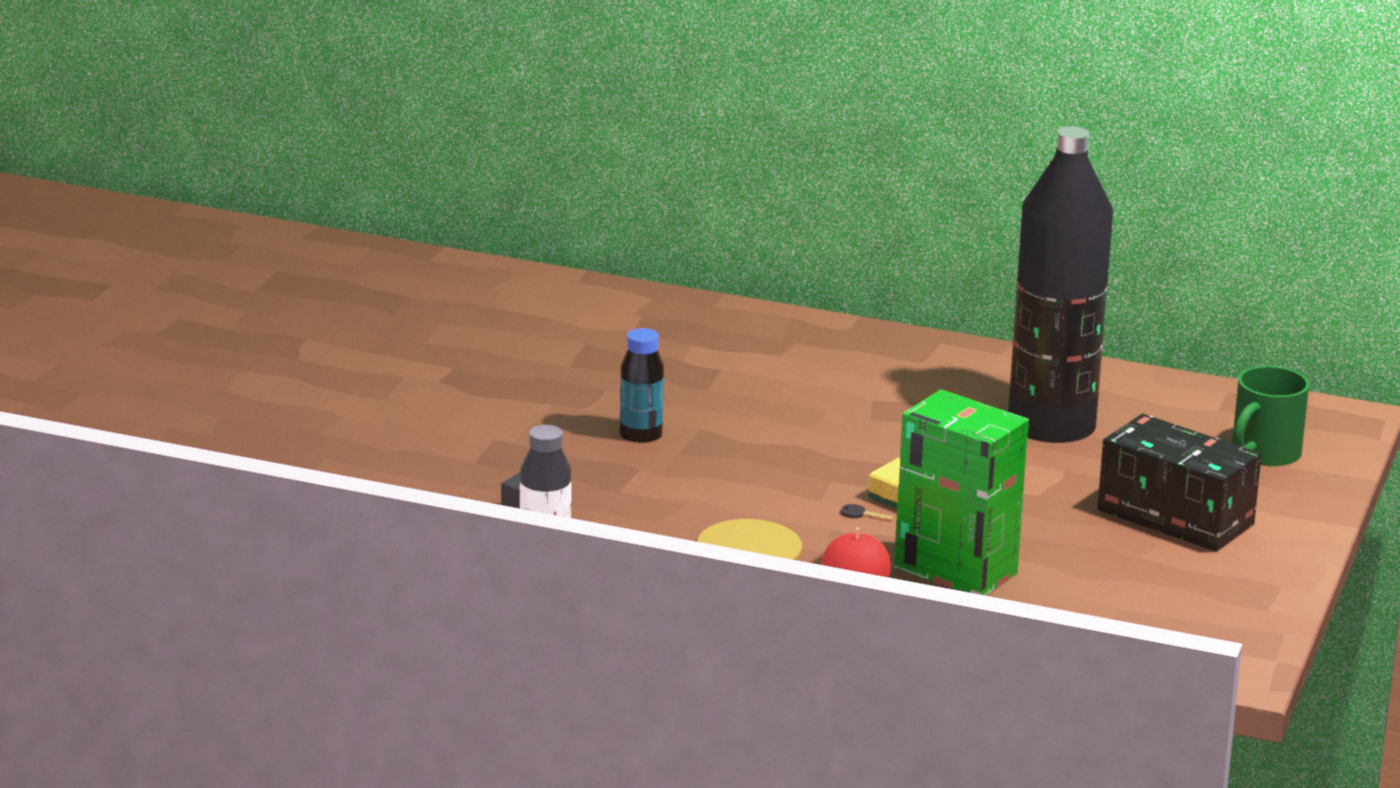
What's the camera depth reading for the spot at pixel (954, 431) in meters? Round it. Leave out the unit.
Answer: 3.4
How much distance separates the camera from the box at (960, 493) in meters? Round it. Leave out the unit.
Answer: 3.4
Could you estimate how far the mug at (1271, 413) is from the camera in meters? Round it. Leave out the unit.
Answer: 3.7
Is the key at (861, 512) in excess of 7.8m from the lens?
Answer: no
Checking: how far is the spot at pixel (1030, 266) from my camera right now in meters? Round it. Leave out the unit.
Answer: 3.7
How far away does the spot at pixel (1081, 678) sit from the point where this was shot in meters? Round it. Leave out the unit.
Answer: 2.9
